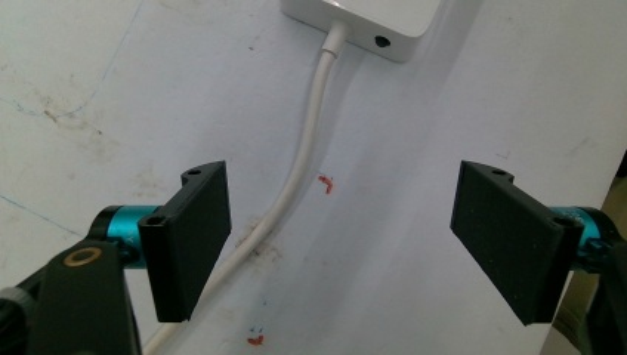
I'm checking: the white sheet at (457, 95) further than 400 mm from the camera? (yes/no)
no
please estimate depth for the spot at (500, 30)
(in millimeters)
188 mm
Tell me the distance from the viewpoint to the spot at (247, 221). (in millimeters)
185 mm
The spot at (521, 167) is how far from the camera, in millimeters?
182 mm
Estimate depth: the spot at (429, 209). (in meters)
0.182 m
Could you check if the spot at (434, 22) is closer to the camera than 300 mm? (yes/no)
yes
